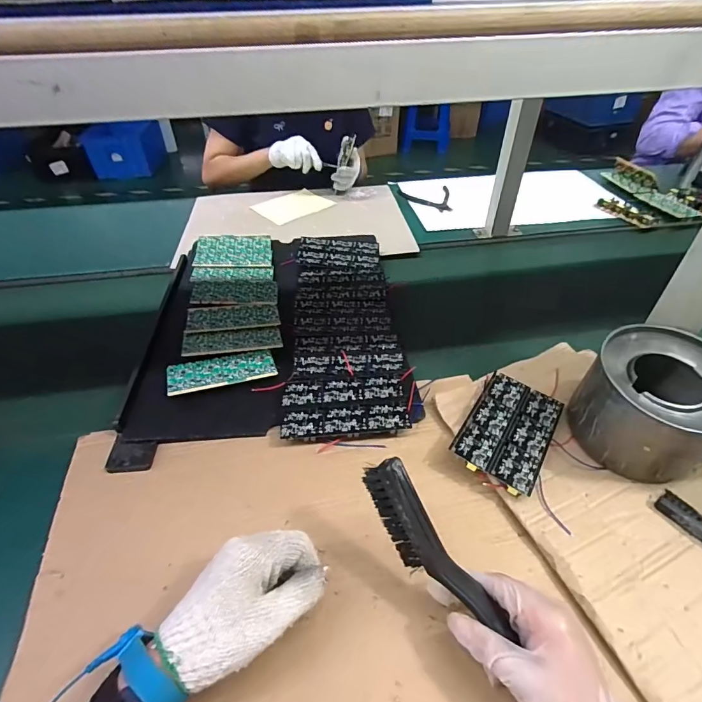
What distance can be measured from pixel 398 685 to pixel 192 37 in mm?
500

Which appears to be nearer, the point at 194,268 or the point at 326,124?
the point at 194,268

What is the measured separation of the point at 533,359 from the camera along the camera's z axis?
58.6 cm

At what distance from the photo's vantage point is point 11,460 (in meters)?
0.536

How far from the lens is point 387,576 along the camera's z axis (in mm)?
396

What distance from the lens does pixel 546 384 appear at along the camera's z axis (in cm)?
55.7

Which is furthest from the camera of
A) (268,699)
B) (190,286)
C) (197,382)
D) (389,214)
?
(389,214)

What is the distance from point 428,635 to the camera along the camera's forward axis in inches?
14.33

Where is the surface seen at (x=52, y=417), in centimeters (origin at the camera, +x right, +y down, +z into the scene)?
(-42.2, 9.3, 59.0)

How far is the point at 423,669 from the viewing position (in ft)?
1.142

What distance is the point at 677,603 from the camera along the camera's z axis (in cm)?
37.5

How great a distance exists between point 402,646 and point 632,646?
19.2 centimetres

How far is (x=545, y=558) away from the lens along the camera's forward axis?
405 mm

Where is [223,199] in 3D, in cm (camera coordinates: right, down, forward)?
(-30.9, -36.8, 101.1)

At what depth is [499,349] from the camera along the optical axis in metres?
0.658

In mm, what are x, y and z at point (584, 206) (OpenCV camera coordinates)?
(540, -334, 967)

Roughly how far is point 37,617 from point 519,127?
938 mm

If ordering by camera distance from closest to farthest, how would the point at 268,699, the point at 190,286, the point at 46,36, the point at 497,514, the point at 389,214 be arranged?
the point at 46,36, the point at 268,699, the point at 497,514, the point at 190,286, the point at 389,214

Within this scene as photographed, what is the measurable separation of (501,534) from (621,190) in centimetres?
100.8

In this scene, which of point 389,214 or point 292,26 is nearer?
point 292,26

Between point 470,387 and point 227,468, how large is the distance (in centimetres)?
32.0

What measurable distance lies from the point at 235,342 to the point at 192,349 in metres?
0.060

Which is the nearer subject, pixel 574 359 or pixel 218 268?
pixel 574 359
